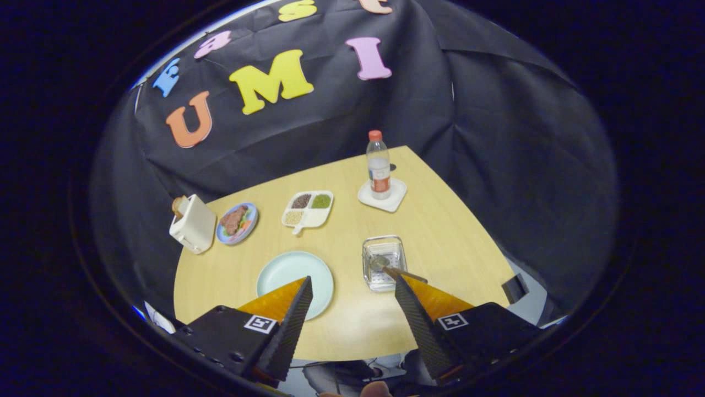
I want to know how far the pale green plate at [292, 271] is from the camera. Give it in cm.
38.2 cm
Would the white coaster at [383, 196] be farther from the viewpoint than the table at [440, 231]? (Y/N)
Y
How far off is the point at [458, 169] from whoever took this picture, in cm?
94.8 cm
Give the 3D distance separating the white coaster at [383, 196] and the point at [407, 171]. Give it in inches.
7.7 in
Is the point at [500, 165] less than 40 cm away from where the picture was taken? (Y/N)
N
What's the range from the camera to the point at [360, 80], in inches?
24.9 in
